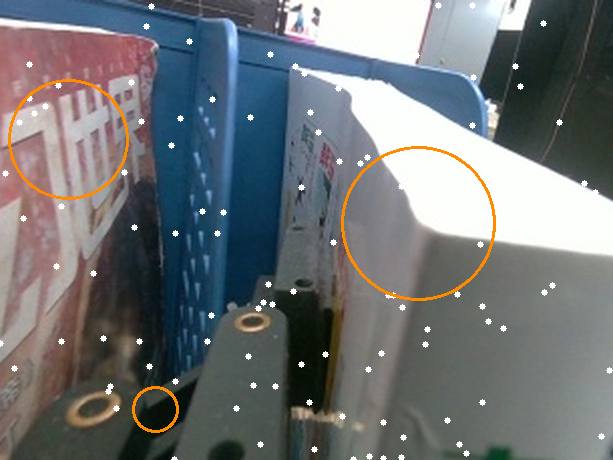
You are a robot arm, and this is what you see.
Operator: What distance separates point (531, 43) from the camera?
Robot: 1.31 meters
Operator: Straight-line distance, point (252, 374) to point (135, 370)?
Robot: 0.12 meters
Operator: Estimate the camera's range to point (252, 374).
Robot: 0.07 meters
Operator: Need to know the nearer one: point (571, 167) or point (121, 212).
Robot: Point (121, 212)
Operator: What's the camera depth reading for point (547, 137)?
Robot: 1.37 meters
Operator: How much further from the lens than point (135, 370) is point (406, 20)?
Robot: 1.61 meters
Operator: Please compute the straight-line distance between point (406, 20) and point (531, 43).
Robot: 0.62 meters
